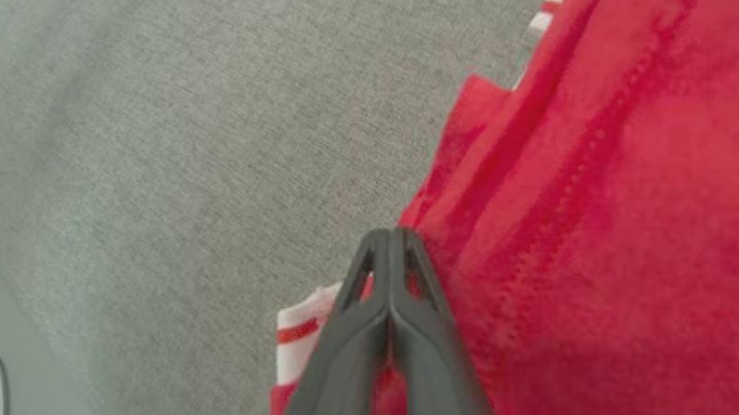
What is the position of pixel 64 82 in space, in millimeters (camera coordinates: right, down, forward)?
(-129, -53, 203)

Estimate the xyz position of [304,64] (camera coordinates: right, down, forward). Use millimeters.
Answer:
(-23, -51, 166)

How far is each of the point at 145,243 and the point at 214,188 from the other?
3.1 cm

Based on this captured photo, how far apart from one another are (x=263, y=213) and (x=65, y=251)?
8.7 cm

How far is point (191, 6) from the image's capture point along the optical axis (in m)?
0.202

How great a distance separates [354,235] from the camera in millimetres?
130

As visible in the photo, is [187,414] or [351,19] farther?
[351,19]

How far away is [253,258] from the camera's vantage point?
0.463 feet

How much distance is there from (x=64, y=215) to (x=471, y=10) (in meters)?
0.169

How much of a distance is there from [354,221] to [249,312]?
0.135ft

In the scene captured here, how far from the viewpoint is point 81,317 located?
0.540 feet

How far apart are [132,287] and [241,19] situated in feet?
0.365

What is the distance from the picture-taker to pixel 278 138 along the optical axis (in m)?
0.156

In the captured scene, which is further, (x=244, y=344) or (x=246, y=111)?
(x=246, y=111)

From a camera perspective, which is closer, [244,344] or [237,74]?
[244,344]

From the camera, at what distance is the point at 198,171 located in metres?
0.165

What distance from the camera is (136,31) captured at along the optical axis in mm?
205

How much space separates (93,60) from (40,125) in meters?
0.035

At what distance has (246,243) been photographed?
0.474 ft

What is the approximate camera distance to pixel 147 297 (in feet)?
0.501

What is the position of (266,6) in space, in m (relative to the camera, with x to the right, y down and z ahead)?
(-0.040, -0.080, 0.187)
